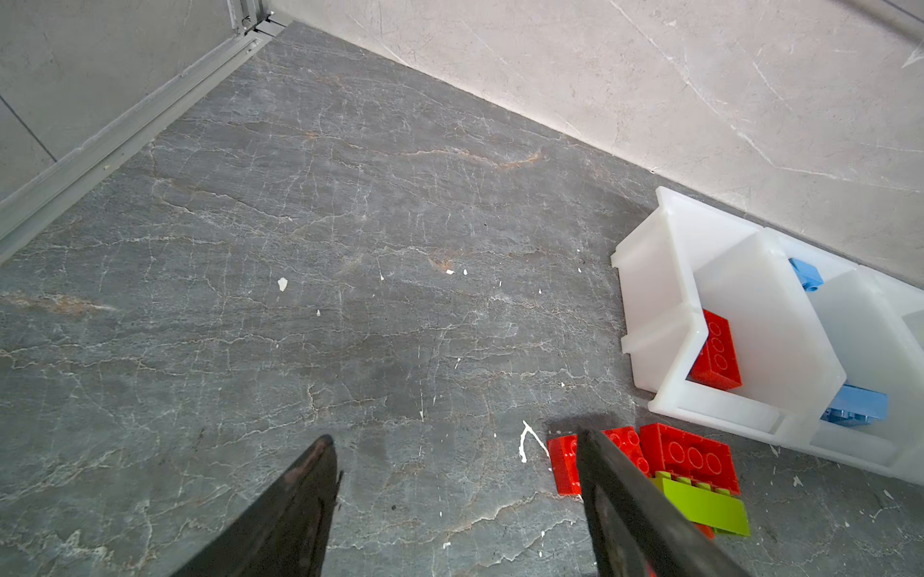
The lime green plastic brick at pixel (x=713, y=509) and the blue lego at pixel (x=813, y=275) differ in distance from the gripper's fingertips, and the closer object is the lime green plastic brick.
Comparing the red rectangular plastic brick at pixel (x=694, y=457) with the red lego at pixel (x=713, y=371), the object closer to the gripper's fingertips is the red rectangular plastic brick.
